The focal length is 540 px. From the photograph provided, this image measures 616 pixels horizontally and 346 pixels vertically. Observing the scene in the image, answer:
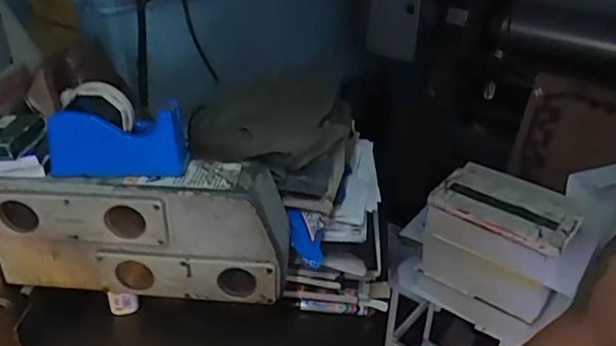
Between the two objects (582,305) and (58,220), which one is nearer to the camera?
(582,305)

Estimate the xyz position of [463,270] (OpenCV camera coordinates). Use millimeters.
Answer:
(370, 233, 1285)

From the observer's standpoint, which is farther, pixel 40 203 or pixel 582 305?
pixel 40 203

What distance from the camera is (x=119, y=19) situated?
1524 mm

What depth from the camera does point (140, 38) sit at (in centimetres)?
167.9

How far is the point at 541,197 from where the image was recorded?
1.259 m

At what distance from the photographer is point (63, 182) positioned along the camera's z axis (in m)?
0.672

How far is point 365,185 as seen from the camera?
0.959m

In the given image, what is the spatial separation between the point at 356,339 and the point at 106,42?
1159mm

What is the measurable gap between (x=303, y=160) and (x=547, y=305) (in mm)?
762

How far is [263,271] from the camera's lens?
703 mm

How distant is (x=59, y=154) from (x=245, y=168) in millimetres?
230

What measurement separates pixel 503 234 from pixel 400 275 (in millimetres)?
376

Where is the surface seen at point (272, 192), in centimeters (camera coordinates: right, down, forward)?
(-4.9, 2.7, 74.7)

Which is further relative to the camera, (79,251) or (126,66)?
(126,66)

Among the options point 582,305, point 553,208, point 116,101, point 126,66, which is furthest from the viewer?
point 126,66

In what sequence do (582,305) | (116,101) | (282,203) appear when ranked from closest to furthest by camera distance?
(582,305) < (116,101) < (282,203)

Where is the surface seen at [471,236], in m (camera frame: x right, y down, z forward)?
(0.367, 0.142, 1.211)

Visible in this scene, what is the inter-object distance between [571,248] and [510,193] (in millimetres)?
197

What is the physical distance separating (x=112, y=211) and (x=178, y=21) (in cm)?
121.6

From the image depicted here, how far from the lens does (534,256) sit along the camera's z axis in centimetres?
113.7

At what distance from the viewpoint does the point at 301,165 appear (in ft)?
2.519

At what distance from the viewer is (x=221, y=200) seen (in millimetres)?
659
